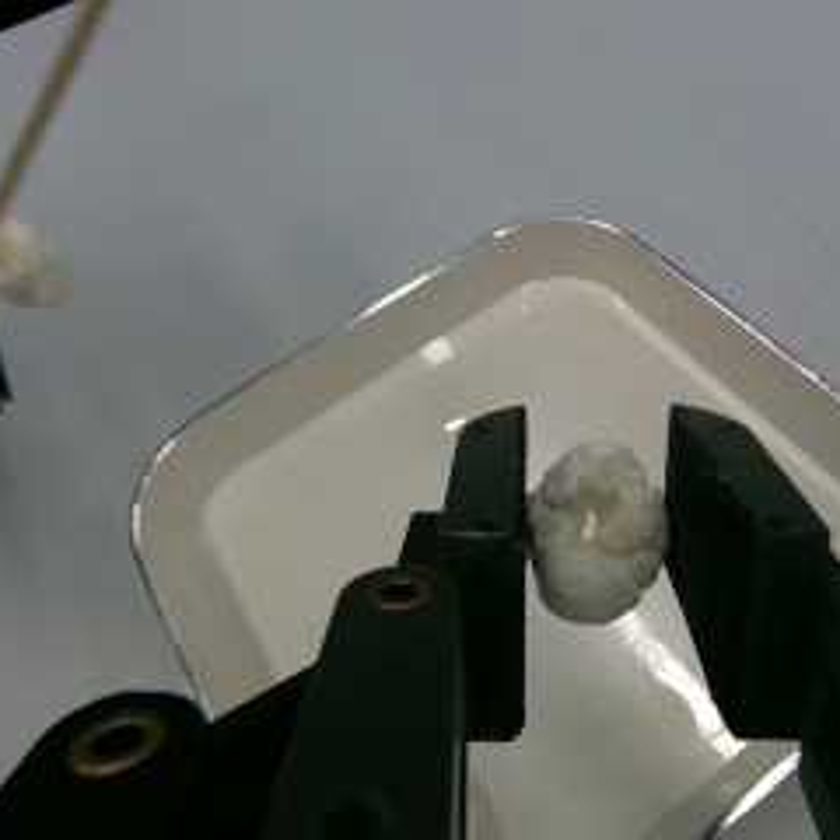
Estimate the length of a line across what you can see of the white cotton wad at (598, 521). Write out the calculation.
Physical size ~ 2.0 cm
Opposite edges: (593, 446), (605, 621)
Size in pixels = sqrt((605 - 593)**2 + (621 - 446)**2) = 175 px
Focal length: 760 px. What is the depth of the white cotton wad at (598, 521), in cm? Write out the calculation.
Depth = focal length * physical size / size in pixels = 760 * 2.0 / 175 = 8.7 cm
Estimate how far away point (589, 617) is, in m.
0.08
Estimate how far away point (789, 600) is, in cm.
7.2
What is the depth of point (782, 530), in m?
0.07
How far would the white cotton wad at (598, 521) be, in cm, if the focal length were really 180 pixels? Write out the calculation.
Depth = focal length * physical size / size in pixels = 180 * 2.0 / 175 = 2.1 cm
